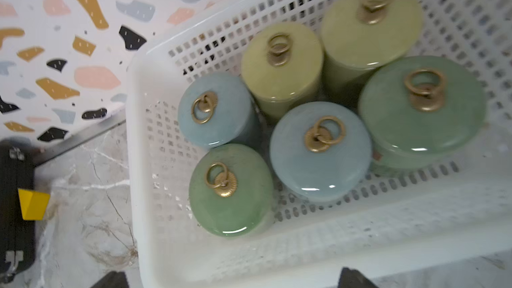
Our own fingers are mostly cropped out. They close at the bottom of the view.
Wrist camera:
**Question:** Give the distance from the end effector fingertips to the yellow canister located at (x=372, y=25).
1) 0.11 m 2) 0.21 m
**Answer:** 2

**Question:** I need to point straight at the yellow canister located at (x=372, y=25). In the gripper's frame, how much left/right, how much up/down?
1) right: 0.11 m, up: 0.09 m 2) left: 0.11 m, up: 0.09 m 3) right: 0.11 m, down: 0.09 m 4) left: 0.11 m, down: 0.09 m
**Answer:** 1

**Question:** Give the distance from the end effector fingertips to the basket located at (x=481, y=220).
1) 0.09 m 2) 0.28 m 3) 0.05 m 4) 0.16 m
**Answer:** 4

